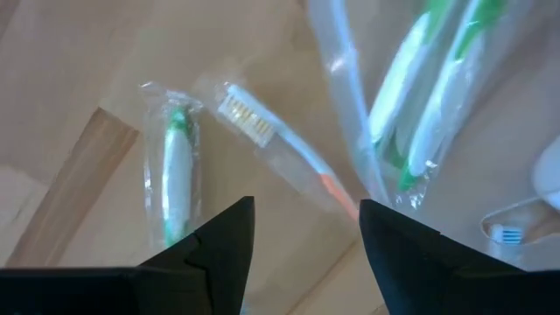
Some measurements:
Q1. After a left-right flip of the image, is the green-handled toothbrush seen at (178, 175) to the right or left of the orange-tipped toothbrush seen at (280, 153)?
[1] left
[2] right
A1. [2]

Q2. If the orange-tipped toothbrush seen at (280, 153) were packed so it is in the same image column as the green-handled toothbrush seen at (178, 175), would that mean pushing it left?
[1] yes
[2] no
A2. [1]

